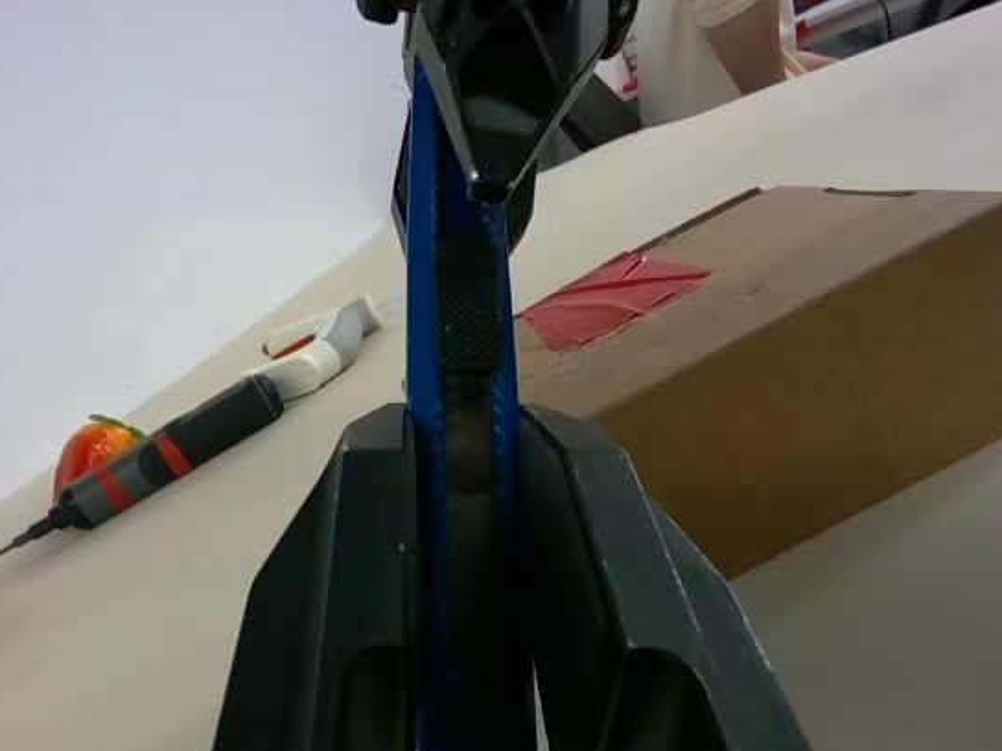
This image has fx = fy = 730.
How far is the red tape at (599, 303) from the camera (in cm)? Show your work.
Physical span: about 4.8 cm
Opposite edges: (538, 338), (673, 263)
Span in the image = sqrt((673 - 538)^2 + (338 - 263)^2) = 154 px
Depth = focal length * physical span / span in the image = 730 * 4.8 / 154 = 22.8 cm
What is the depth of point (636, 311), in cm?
19.7
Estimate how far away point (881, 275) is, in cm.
15.3
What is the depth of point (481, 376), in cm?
9.0
